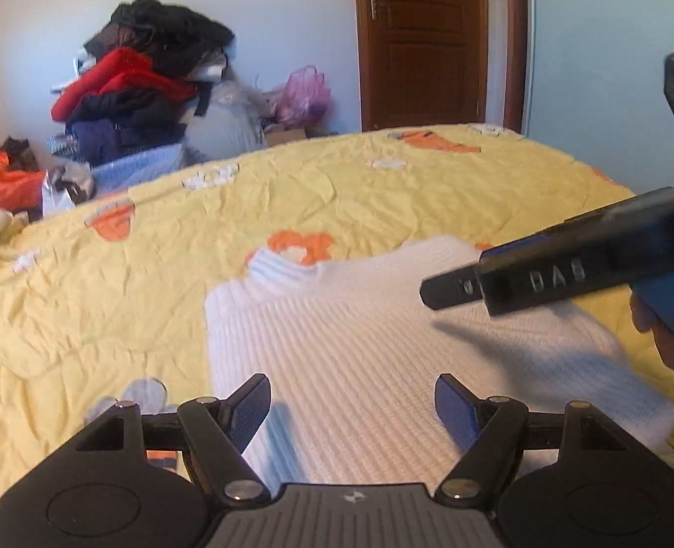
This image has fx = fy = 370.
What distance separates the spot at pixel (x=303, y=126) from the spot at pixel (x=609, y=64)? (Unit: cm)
154.4

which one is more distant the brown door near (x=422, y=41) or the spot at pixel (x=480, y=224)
brown door near (x=422, y=41)

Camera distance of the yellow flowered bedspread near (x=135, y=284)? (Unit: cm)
35.8

